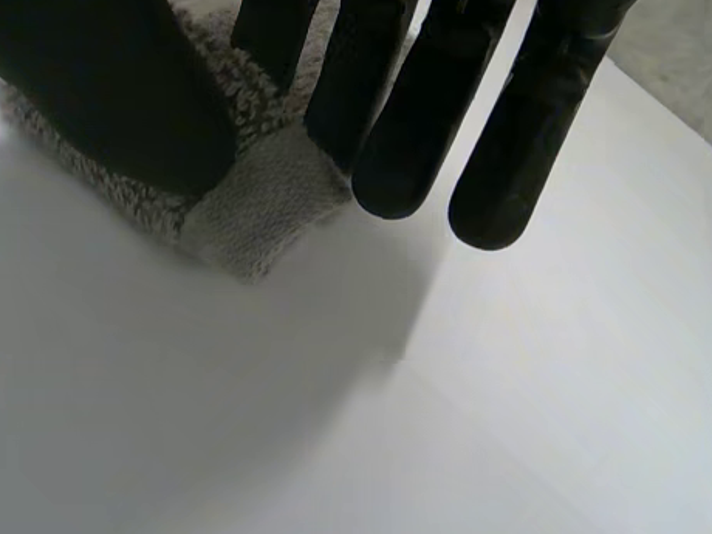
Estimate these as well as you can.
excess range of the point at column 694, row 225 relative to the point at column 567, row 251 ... 11.4 centimetres
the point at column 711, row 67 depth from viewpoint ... 57.2 centimetres
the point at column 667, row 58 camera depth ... 57.9 centimetres
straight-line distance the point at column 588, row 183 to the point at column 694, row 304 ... 9.6 centimetres
